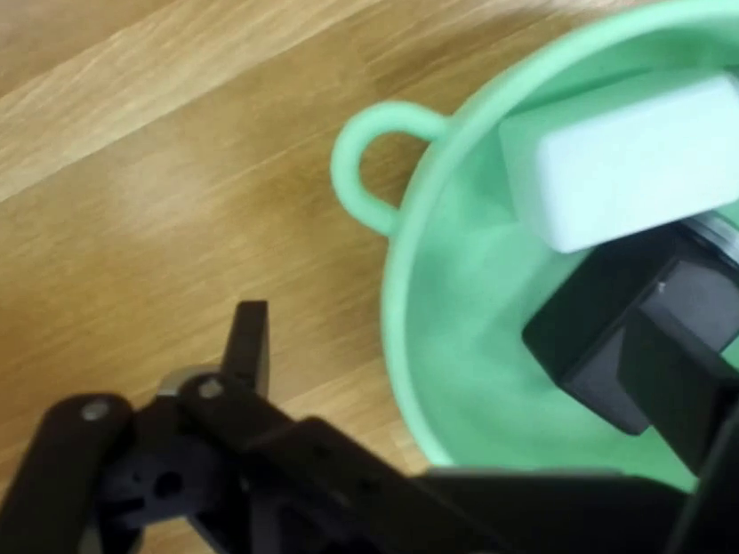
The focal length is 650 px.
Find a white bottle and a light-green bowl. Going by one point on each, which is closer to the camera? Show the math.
White bottle: pixel (633, 156), depth ≈ 17.7 cm
Light-green bowl: pixel (471, 276), depth ≈ 22.2 cm
Depths: 17.7 < 22.2
Answer: white bottle
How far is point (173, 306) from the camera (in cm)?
22.6
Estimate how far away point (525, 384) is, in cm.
23.1
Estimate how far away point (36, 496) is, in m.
0.088
